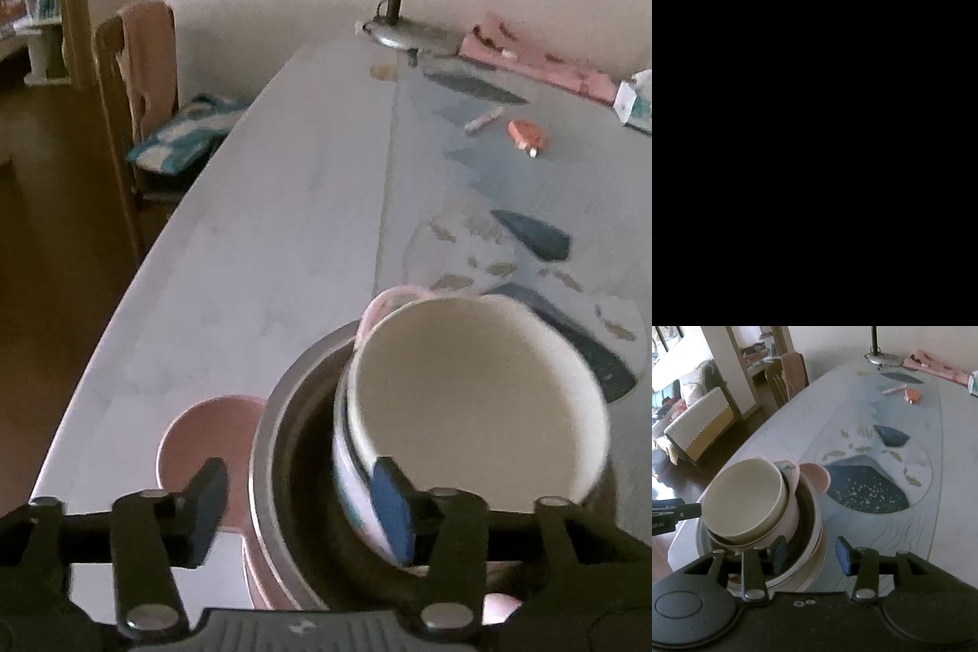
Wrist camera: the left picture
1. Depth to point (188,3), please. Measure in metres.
1.070 metres
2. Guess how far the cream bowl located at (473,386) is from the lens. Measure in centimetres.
20.5 centimetres
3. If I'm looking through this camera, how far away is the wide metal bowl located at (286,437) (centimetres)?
22.0 centimetres
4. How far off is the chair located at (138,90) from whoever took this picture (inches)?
39.6 inches
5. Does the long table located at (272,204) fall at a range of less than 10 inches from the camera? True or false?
False
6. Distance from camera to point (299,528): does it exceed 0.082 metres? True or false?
True
